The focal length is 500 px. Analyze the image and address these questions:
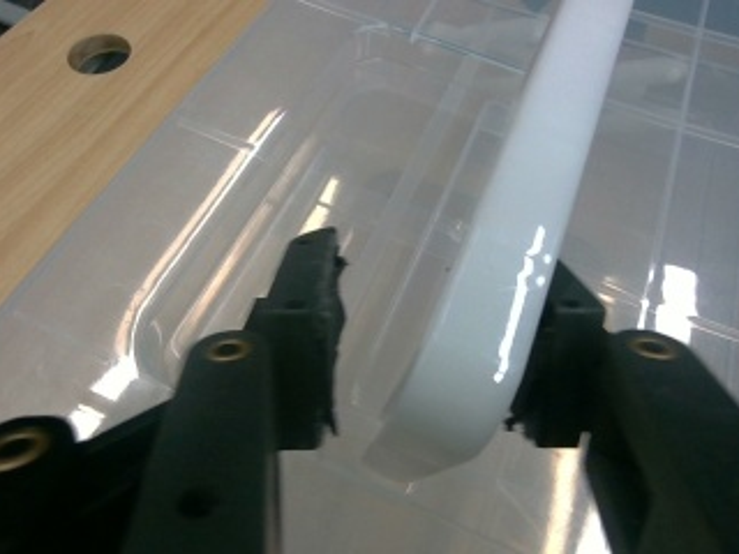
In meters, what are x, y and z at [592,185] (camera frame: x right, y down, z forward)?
(0.158, -0.065, 0.351)

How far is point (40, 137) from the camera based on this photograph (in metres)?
0.364

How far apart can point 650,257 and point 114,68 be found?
0.430 m

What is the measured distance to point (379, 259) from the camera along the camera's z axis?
1.053 ft

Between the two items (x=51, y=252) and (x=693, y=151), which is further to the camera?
(x=693, y=151)

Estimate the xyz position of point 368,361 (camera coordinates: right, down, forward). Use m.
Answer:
(-0.001, 0.049, 0.290)

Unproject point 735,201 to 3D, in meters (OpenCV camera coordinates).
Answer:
(0.257, -0.053, 0.346)

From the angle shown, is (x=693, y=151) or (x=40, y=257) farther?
(x=693, y=151)

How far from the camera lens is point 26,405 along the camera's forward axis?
0.273 metres

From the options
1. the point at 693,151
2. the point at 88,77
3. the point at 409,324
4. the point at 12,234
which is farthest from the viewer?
the point at 88,77

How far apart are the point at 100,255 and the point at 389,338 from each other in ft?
0.627

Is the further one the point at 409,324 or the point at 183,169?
the point at 183,169

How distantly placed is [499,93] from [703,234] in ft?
0.581

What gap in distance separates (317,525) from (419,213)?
19.8cm

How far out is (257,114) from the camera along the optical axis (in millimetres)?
379

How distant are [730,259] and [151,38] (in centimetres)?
47.2

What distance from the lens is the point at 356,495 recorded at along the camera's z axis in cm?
25.6

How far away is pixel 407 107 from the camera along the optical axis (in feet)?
1.255

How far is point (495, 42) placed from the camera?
1.363ft

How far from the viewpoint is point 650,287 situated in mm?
315

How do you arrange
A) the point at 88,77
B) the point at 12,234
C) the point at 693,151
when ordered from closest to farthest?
1. the point at 12,234
2. the point at 693,151
3. the point at 88,77

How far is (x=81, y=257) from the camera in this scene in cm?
31.8

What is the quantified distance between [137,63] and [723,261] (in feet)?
1.503
